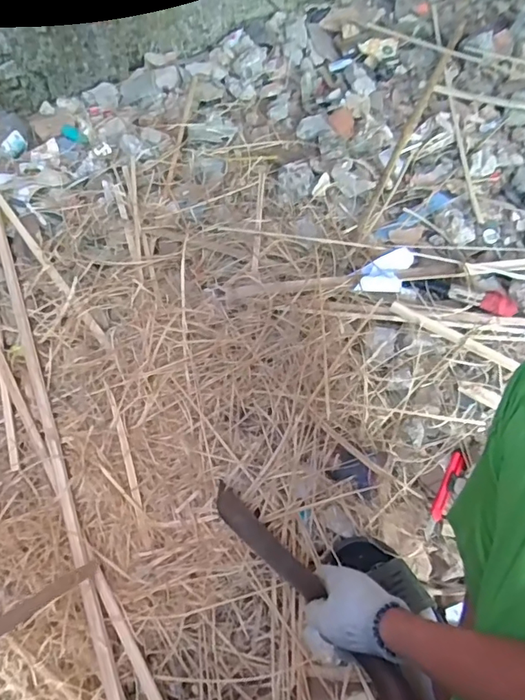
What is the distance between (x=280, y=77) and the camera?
1421 millimetres

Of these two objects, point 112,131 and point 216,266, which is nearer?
point 216,266

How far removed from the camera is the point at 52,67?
124.3 centimetres

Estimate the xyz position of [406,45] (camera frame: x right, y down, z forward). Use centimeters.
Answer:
(42.2, -89.1, 146.3)

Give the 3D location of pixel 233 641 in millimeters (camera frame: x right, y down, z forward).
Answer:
(-42, 424, 729)

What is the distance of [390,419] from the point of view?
2.870 ft

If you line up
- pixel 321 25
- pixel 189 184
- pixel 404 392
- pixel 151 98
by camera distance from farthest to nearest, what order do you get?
pixel 321 25 > pixel 151 98 > pixel 189 184 > pixel 404 392

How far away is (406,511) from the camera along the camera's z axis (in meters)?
0.809

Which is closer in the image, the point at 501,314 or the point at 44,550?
the point at 44,550

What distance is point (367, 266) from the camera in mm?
995

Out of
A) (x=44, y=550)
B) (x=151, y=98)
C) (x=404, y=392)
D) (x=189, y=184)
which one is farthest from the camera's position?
(x=151, y=98)

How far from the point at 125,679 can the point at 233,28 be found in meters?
1.620

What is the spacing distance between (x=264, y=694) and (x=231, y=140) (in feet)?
3.830

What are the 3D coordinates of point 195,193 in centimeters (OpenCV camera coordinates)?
(-15.6, -36.4, 116.3)

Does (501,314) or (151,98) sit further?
(151,98)

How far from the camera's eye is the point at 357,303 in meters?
0.974

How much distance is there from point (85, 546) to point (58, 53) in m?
1.151

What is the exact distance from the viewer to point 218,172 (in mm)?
1198

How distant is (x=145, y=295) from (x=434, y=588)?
2.315 feet

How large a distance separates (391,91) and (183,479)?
1.181 meters

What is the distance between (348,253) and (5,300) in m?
0.701

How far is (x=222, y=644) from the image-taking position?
720mm

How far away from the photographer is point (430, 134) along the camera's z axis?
4.153 ft
